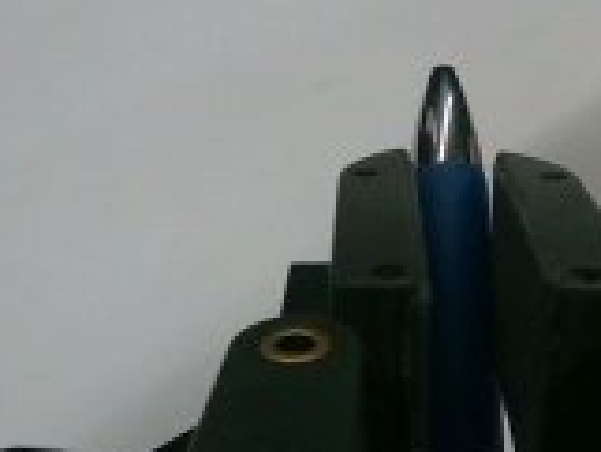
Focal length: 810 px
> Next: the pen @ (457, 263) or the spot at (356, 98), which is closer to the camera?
The pen @ (457, 263).
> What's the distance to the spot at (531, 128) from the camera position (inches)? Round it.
9 inches.
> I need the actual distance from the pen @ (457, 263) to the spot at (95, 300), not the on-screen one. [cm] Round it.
11 centimetres.
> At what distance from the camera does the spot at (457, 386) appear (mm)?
92 millimetres.
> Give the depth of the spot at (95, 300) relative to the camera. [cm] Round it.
19 centimetres.
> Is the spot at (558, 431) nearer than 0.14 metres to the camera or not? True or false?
True.
